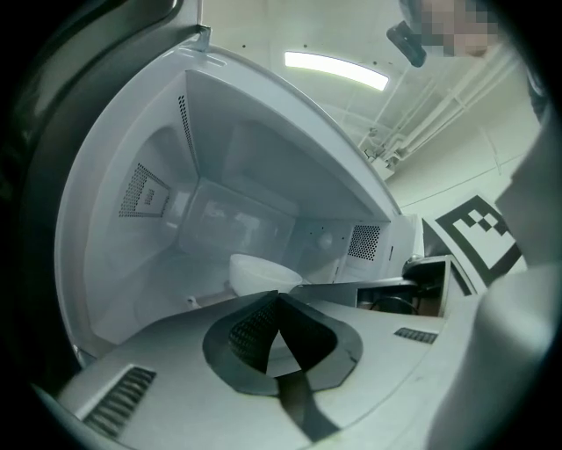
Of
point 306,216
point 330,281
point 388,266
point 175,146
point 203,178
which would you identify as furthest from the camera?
point 306,216

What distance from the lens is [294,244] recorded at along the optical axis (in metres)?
0.357

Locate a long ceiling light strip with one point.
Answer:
(335, 71)

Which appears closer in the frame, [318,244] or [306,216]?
[318,244]

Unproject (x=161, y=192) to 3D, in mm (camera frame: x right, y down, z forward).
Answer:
(-180, -49, 155)

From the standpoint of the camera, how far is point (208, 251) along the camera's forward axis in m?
0.290

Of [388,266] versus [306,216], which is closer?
[388,266]

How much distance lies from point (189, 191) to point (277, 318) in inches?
11.03

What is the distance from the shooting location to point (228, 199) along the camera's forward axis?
1.006ft

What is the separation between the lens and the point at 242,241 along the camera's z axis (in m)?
0.332

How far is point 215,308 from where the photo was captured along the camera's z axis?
0.069 meters

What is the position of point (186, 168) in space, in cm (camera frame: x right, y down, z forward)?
(-14.6, -8.8, 17.0)

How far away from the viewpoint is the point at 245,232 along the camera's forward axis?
33.4 centimetres

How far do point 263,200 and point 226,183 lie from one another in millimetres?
97

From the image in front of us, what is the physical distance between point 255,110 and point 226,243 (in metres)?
0.296

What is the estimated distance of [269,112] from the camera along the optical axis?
73 millimetres

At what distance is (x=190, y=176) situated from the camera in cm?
20.6

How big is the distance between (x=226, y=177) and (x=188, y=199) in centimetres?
9.8
